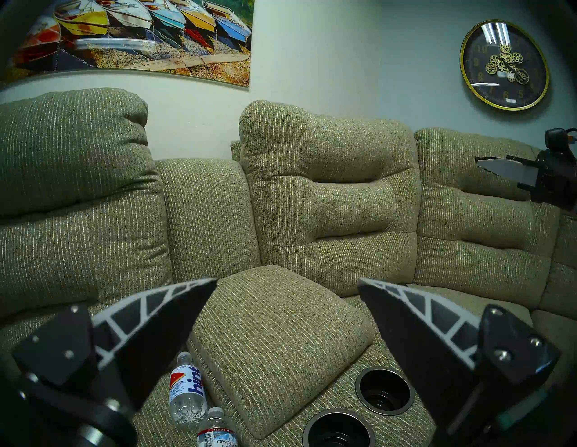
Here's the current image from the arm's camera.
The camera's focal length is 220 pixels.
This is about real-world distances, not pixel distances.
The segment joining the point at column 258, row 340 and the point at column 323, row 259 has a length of 41.9 cm.
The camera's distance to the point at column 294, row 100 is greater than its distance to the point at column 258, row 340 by 75.8 cm.
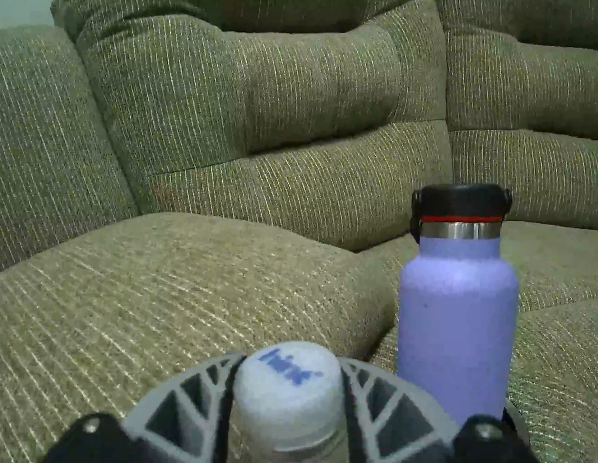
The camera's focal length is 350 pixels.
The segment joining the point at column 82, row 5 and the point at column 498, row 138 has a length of 79.8 cm.
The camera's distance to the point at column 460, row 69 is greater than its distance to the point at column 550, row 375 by 47.5 cm.
